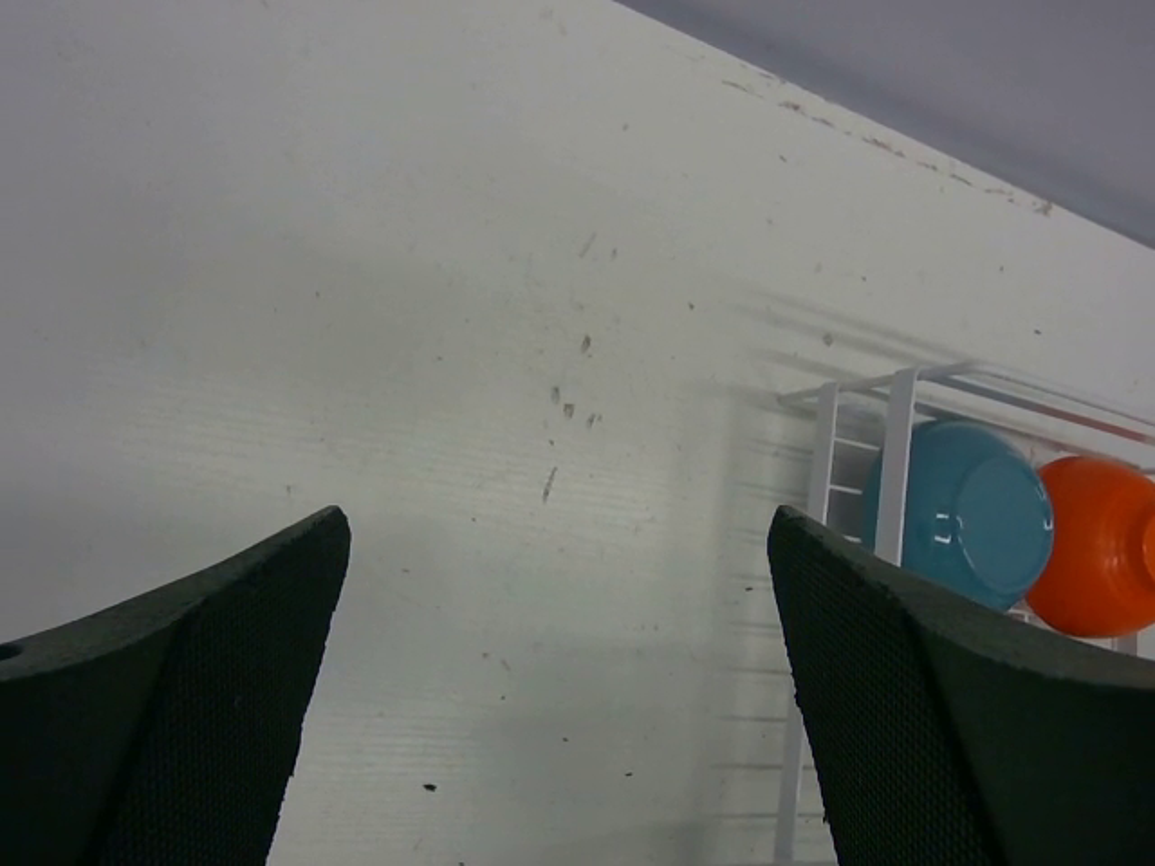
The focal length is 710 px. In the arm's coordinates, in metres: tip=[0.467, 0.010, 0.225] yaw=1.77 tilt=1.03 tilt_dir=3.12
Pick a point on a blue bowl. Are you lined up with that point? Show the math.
Blue bowl: at (964, 515)
Going straight down, the gripper lands at: (415, 548)
Error right in the image ~ 0.260 m
Error up in the image ~ 0.017 m
Image right, in the arm's axes = (cos(yaw), sin(yaw)) = (cos(1.77), sin(1.77)) = (-0.198, 0.980)
Image up, in the arm's axes = (-sin(yaw), cos(yaw)) = (-0.980, -0.198)
Move = error right * image right + error up * image up = 0.260 * (-0.198, 0.980) + 0.017 * (-0.980, -0.198) = (-0.068, 0.251) m
New position = tip + move = (0.467, 0.010) + (-0.068, 0.251) = (0.399, 0.261) m
Distance to move = sqrt((-0.068)**2 + 0.251**2) = 0.260 m
Lined up (within 0.02 m)? 0.260 >= 0.02, so no
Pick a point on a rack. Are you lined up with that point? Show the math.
Rack: at (896, 466)
Going straight down, the gripper lands at: (415, 548)
Error right in the image ~ 0.201 m
Error up in the image ~ 0.038 m
Image right, in the arm's axes = (cos(yaw), sin(yaw)) = (cos(1.77), sin(1.77)) = (-0.198, 0.980)
Image up, in the arm's axes = (-sin(yaw), cos(yaw)) = (-0.980, -0.198)
Move = error right * image right + error up * image up = 0.201 * (-0.198, 0.980) + 0.038 * (-0.980, -0.198) = (-0.077, 0.189) m
New position = tip + move = (0.467, 0.010) + (-0.077, 0.189) = (0.390, 0.199) m
Distance to move = sqrt((-0.077)**2 + 0.189**2) = 0.204 m
Lined up (within 0.02 m)? 0.204 >= 0.02, so no
